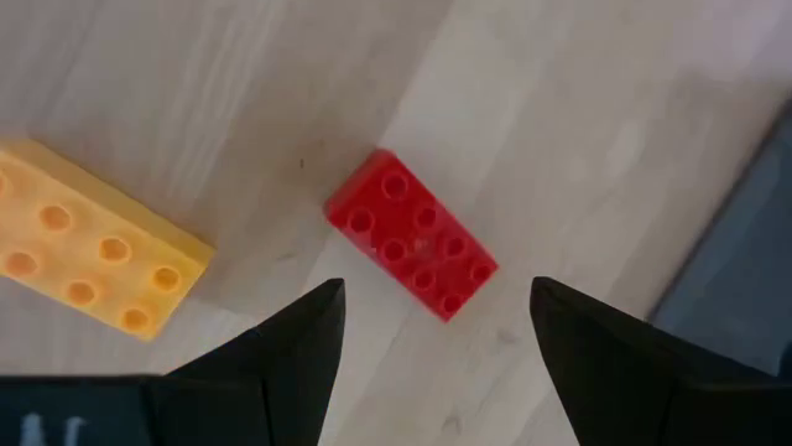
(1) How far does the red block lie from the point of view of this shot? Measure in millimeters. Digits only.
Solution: 142
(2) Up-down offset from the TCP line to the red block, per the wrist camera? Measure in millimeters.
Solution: 3 up
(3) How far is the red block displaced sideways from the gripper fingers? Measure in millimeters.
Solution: 5 left
